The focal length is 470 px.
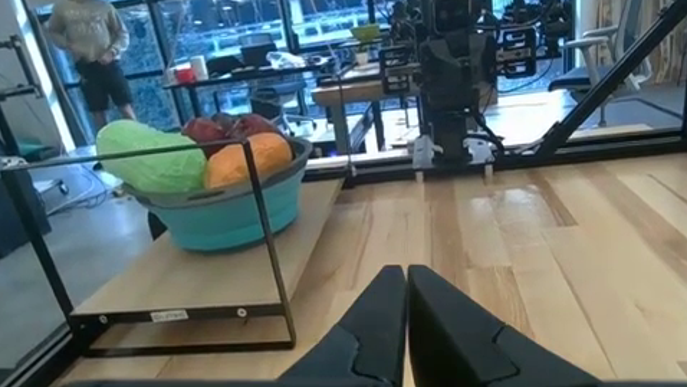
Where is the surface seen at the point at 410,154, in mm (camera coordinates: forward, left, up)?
(815, -118, 68)

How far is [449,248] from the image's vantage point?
0.510 meters

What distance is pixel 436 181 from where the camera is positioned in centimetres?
72.2

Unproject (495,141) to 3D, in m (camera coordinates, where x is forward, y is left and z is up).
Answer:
(0.727, -0.241, 0.082)

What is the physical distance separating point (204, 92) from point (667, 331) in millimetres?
4730

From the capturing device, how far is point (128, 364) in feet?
1.333

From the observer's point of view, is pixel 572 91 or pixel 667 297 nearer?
pixel 667 297

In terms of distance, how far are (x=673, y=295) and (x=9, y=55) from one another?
506.6 centimetres

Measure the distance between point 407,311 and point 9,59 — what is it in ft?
16.762

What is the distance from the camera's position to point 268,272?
0.427 metres

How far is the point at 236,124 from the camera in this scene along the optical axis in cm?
51.2

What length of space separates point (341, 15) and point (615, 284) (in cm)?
421.0

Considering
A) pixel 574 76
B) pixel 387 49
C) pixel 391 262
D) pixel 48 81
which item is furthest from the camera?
pixel 48 81

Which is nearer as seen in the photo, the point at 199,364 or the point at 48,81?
the point at 199,364

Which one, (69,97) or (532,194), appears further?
(69,97)

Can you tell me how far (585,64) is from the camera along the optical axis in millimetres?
3159

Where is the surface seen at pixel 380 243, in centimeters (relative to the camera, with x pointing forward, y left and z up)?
(55.1, -4.4, -6.0)

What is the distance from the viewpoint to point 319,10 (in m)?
4.261

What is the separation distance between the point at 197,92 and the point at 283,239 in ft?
14.817

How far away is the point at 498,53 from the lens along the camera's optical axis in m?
0.544

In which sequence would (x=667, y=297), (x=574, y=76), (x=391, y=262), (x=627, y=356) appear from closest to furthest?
(x=627, y=356) → (x=667, y=297) → (x=391, y=262) → (x=574, y=76)

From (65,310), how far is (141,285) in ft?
0.206

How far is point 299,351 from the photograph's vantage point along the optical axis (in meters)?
0.384
